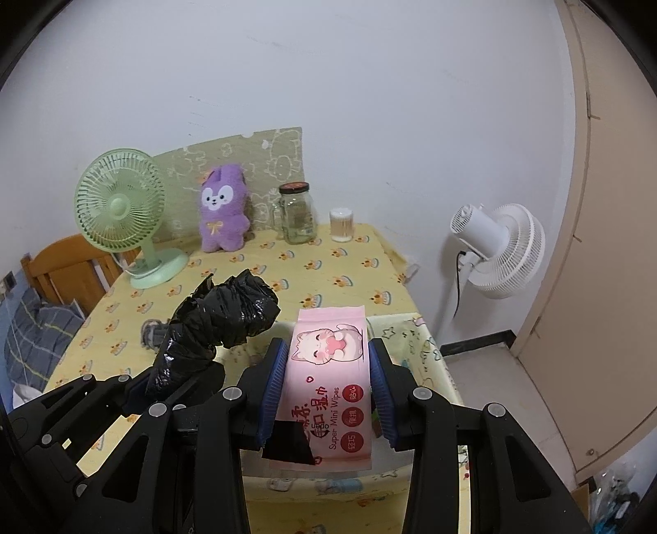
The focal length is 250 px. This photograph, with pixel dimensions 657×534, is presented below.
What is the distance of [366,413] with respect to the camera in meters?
0.089

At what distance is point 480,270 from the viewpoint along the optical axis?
24.20 inches

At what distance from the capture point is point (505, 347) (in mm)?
1147

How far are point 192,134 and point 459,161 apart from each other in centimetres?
75.9

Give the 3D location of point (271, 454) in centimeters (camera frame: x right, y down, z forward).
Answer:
(-2.2, 6.8, 8.1)

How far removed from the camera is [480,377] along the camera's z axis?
1.030 m

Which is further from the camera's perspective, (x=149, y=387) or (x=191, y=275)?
(x=191, y=275)

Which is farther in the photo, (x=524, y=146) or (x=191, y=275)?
(x=524, y=146)

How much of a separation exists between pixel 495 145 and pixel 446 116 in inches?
7.99

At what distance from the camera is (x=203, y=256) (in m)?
0.585

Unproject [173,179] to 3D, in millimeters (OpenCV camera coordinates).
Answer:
(-434, -289, 580)

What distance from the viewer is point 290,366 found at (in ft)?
0.364

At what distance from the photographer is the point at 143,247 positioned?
0.494 m

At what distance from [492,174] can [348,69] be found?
1.799 feet

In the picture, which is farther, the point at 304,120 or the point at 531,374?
the point at 531,374

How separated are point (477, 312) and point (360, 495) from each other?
3.656 ft

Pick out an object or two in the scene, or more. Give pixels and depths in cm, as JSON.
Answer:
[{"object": "fabric storage bin", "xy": [426, 345], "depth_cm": 21.0}, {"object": "white standing fan", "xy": [496, 251], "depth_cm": 56.4}]

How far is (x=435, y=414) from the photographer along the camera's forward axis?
0.216ft
